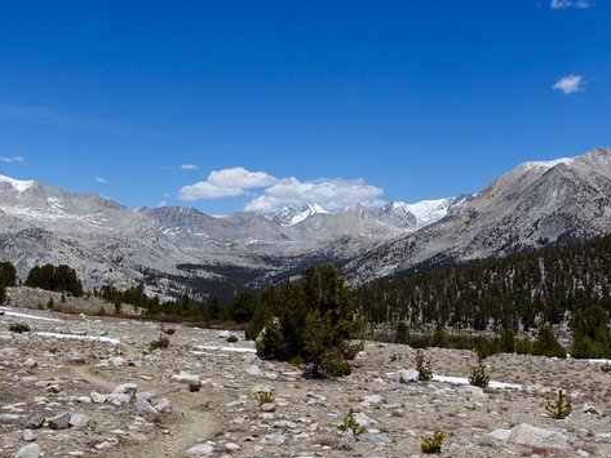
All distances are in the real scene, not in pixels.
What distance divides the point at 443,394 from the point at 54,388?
48.9 feet

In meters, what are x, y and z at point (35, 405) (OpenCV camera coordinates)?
(-7.64, 5.01, 15.34)

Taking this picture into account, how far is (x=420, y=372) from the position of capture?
27.4 meters

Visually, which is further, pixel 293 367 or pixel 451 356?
pixel 451 356

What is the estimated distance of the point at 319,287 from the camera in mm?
29450

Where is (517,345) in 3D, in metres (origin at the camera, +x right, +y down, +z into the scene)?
(17.89, 9.83, 48.94)

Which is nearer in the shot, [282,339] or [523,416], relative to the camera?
[523,416]

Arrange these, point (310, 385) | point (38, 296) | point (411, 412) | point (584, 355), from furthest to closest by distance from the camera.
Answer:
1. point (38, 296)
2. point (584, 355)
3. point (310, 385)
4. point (411, 412)

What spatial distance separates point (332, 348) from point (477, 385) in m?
6.90

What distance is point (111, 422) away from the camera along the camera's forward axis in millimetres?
14413

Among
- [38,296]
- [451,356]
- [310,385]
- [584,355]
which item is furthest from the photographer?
[38,296]

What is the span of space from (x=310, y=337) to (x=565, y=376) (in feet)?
52.3

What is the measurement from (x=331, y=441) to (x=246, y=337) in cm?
2997

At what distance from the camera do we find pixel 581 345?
4706 cm

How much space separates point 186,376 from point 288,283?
34.8 ft

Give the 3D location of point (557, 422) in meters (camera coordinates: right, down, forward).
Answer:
(7.97, 6.15, 18.49)

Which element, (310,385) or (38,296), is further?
(38,296)

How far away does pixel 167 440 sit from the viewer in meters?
13.8

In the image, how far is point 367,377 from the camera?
90.8 feet

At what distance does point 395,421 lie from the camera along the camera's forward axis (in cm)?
1689

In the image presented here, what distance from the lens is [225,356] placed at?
31.0 metres

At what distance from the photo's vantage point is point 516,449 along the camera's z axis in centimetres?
1413

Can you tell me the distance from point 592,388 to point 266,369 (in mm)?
15908
